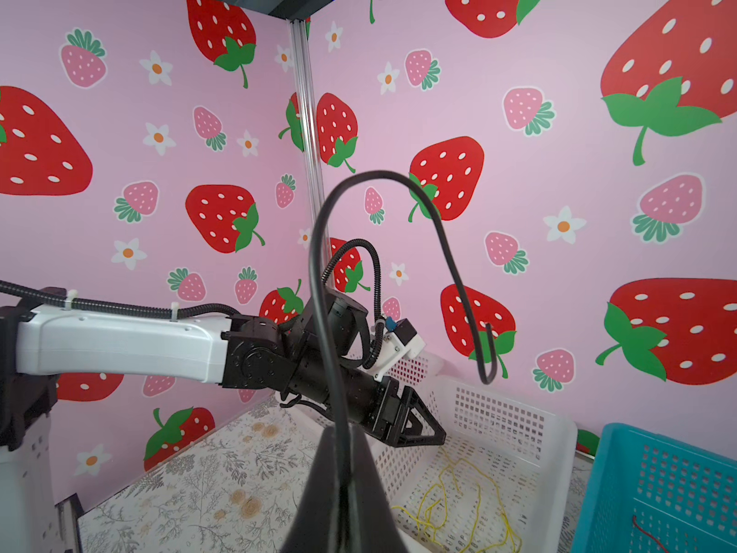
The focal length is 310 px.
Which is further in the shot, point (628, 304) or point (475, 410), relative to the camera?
point (475, 410)

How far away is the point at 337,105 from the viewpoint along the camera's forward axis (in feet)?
2.786

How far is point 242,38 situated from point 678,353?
3.511 ft

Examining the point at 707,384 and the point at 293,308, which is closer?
the point at 707,384

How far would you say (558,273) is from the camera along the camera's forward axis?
0.614 meters

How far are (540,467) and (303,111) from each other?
0.975 meters

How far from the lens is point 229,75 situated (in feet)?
2.399

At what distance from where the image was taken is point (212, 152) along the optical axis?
722 millimetres

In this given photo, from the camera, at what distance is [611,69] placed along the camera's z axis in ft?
1.630

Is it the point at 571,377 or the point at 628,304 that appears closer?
the point at 628,304

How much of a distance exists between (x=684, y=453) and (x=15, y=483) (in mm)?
841

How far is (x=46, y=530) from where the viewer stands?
1.076 feet

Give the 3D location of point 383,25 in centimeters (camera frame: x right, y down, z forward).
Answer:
(3.3, -54.6, 71.2)

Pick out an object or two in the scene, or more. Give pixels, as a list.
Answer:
- black cable [318,288]

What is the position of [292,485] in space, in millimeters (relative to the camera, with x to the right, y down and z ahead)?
(-150, 382, 601)

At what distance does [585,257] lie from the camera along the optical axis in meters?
0.580

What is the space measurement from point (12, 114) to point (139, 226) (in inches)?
9.74

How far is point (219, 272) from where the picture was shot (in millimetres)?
772
